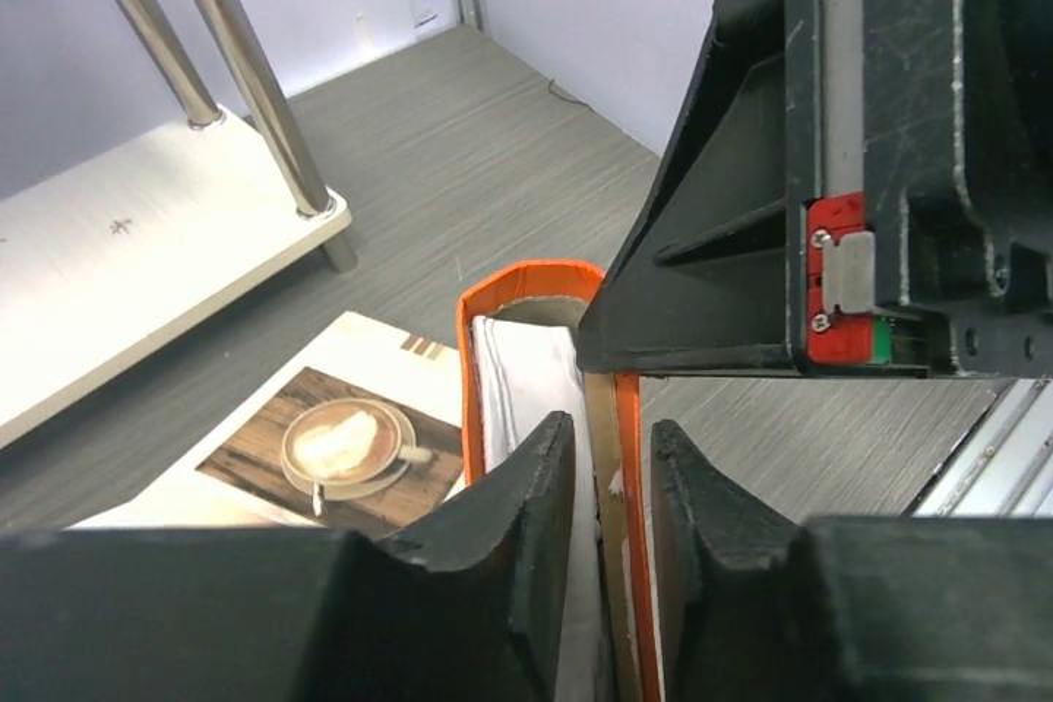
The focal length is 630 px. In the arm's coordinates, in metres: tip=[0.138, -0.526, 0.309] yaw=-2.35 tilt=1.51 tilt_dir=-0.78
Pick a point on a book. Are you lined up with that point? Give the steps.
Book: at (342, 432)
Where the gripper would land, going straight down: (609, 430)
Offset right in the picture ~ -0.151 m
Offset up in the picture ~ 0.115 m
Picture right, in the arm's axes = (cos(yaw), sin(yaw)) = (cos(-2.35), sin(-2.35)) = (-0.703, -0.711)
Picture up, in the arm's axes = (-sin(yaw), cos(yaw)) = (0.711, -0.703)
Move = offset right * picture right + offset up * picture up = -0.151 * (-0.703, -0.711) + 0.115 * (0.711, -0.703) = (0.188, 0.027) m
Goal = tip + move = (0.138, -0.526) + (0.188, 0.027) = (0.326, -0.499) m
Length of the move = sqrt(0.188**2 + 0.027**2) = 0.190 m
Lined up (within 0.02 m)? 0.190 >= 0.02, so no
